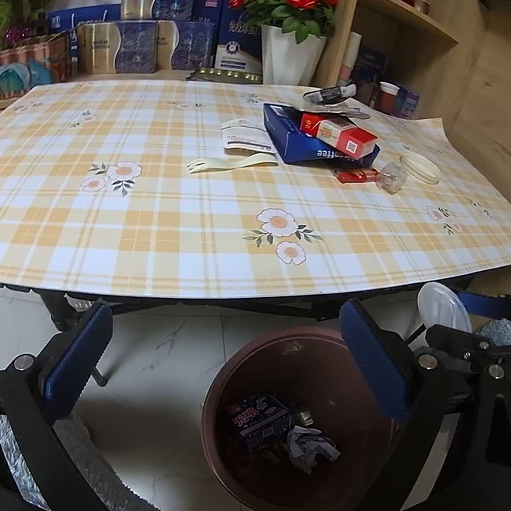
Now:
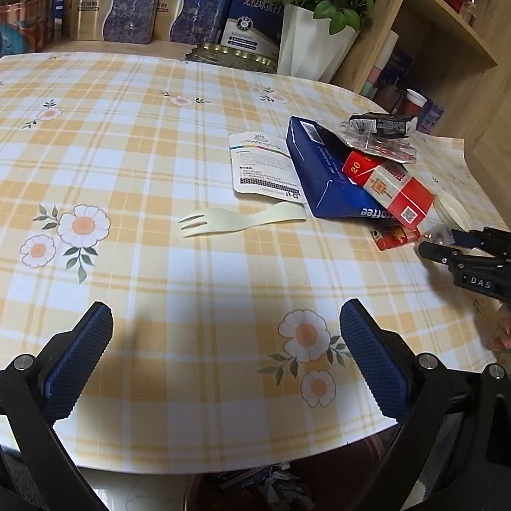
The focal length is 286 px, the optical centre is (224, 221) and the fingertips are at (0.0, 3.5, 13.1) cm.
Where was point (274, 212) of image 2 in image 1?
[252, 159]
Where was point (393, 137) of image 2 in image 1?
[336, 101]
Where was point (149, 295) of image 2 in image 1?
[169, 200]
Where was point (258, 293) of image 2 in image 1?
[242, 199]
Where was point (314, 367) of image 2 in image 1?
[286, 240]
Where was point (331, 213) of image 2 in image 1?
[296, 158]
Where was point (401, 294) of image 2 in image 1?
[362, 209]
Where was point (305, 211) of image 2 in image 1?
[276, 159]
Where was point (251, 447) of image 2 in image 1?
[240, 282]
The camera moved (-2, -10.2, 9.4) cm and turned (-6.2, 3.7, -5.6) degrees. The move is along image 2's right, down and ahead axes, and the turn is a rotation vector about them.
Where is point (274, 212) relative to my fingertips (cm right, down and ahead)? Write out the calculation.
Same point in image 1: (252, 159)
Lens distortion: small
Without the rotation = (252, 159) rotated by (6.2, -3.7, 5.6) degrees = (242, 128)
Shift in y = 128 - 212 = -84 px
Pixels from centre = 128 - 221 = -93 px
Depth = (focal length × move down - pixels from centre × move ahead) / shift = (286 × (-10.2) - (-93) × 9.4) / (-84) = (-2917.2 - (-874.2)) / (-84) = -2043 / (-84) = 24.3 cm
Right of the camera = (x - centre x) × depth / focal length = (274 - 224) × 24.3 / 286 = 4.2 cm
Down from the camera = (y - centre y) × depth / focal length = (212 - 221) × 24.3 / 286 = -0.8 cm
Offset = (right, down, depth) - fingertips = (4.2, -0.8, 24.3) - (0.0, 3.5, 13.1) = (4.2, -4.3, 11.2) cm
Between the fingers? no
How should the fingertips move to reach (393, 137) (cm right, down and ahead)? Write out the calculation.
Same point in image 1: (336, 101)
Lens distortion: too large to triangulate
Depth by eye ≈ 23.4 cm
Right of the camera ≈ 16.5 cm
Down from the camera ≈ -8.1 cm
Offset = (right, down, depth) - fingertips = (16.5, -8.1, 23.4) - (0.0, 3.5, 13.1) = (16.5, -11.6, 10.3) cm
Between the fingers? no
